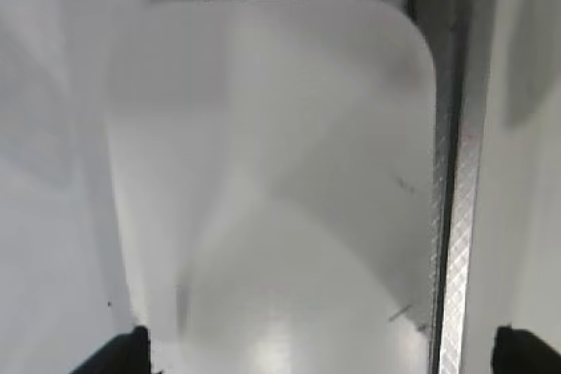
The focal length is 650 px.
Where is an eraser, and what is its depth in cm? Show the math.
Pixel: (275, 276)
Endpoints: (128, 272), (429, 272)
Size in the image = 429 - 128 = 301 px
True size ≈ 7.0 cm
Depth = focal length * true size / size in the image = 650 * 7.0 / 301 = 15.1 cm
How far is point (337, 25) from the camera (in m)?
0.133
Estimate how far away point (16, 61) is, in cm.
16.6
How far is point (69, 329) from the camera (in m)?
0.199
